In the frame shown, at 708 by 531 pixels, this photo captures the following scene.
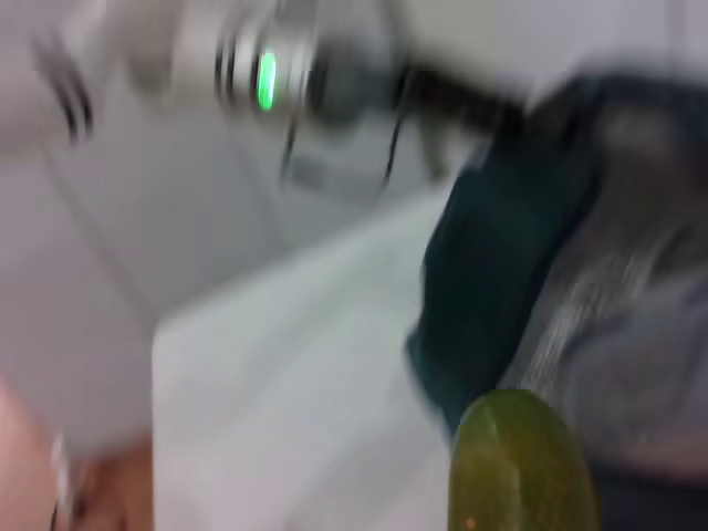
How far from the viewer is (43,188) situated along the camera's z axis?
52.04 inches

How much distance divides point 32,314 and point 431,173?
2.980 ft

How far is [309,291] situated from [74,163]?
81.4 cm

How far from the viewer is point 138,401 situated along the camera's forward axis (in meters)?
1.61

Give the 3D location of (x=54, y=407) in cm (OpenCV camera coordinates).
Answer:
(-70.9, 32.4, 156.5)

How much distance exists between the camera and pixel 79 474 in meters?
1.78

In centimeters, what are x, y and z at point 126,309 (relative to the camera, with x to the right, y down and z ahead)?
(-51.8, 9.2, 148.8)

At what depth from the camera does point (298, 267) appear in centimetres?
76.2

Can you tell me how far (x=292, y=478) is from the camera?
51.8 centimetres

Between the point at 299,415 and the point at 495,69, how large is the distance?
63.1 cm

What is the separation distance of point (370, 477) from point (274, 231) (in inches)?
40.88

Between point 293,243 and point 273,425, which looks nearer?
point 273,425

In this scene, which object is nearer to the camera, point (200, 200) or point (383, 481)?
point (383, 481)

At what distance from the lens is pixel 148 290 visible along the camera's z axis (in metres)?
1.48

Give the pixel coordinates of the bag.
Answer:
[497,276]

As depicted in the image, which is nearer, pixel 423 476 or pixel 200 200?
pixel 423 476

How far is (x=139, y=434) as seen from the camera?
5.489 feet

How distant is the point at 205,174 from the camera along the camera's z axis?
54.79 inches
